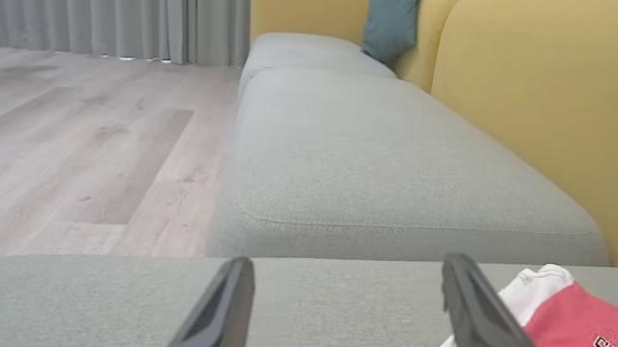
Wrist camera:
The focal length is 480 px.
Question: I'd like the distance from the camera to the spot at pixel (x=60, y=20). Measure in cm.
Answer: Somewhere near 352.4 centimetres.

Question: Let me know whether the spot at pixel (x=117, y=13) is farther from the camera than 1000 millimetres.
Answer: Yep

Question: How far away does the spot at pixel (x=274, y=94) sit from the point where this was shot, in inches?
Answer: 46.0 inches.

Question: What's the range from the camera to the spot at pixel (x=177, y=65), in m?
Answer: I'd say 3.557 metres.

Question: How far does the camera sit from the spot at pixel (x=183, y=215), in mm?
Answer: Close to 1324 millimetres.

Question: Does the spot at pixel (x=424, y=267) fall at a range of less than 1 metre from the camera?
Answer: Yep

